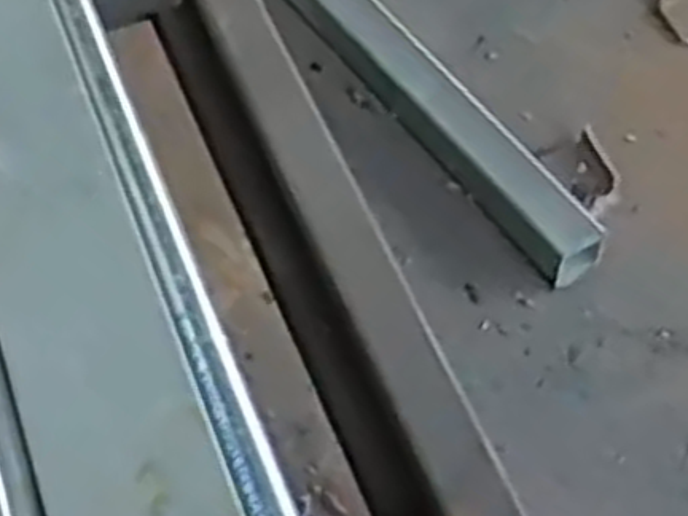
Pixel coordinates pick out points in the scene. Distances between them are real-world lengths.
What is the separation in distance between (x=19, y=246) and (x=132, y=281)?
0.245 feet

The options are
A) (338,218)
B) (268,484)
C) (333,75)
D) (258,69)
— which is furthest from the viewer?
(333,75)

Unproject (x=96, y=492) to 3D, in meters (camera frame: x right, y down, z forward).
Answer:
(-0.123, 0.116, 0.567)

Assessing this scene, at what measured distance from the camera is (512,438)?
767 mm

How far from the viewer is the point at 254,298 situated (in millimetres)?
827

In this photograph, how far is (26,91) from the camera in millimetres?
710

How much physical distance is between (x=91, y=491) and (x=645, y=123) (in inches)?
21.73

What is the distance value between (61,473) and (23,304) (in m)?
0.111

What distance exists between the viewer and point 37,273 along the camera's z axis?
64.7 centimetres

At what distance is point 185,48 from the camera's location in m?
0.845

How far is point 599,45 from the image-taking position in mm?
966

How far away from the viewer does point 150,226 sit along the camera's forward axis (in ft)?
2.179

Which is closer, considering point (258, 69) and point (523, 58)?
point (258, 69)

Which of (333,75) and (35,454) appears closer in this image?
(35,454)

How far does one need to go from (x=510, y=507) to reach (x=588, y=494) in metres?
0.175

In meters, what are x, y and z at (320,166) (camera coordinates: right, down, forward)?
(-0.015, -0.059, 0.739)

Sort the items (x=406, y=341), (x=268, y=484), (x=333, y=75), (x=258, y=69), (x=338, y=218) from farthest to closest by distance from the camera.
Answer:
(x=333, y=75)
(x=258, y=69)
(x=338, y=218)
(x=406, y=341)
(x=268, y=484)

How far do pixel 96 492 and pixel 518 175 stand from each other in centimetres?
41.2

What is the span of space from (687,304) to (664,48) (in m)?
0.258

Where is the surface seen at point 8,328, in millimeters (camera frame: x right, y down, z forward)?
(-183, 39, 628)

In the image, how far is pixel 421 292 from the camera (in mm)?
830

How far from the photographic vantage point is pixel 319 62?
957 millimetres

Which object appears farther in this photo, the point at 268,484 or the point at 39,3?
the point at 39,3
